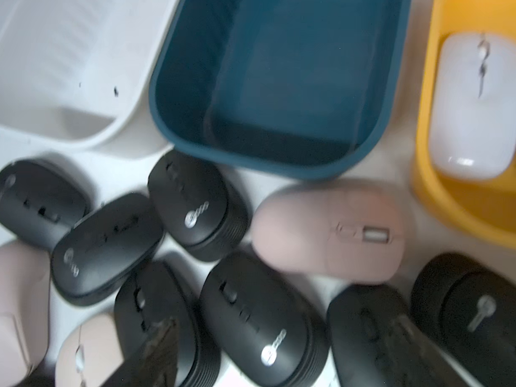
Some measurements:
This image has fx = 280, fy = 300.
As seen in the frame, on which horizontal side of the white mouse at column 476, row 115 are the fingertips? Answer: left
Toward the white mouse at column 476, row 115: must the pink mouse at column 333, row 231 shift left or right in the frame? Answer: right
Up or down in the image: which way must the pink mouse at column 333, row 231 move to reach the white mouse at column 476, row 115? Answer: up
